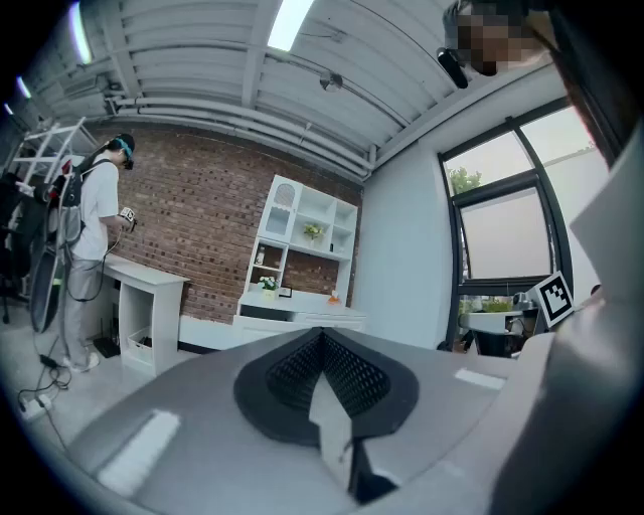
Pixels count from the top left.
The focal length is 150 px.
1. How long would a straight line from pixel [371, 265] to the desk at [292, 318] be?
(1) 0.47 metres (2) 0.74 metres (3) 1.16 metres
3
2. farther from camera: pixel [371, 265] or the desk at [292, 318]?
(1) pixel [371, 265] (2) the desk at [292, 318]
1
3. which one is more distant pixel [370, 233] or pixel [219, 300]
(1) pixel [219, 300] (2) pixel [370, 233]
2
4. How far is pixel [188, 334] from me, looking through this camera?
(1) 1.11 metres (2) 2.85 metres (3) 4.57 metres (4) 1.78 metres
1
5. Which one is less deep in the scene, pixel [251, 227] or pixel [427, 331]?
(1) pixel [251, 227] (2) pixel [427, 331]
2
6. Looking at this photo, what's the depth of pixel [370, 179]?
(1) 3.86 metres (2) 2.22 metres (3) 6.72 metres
2
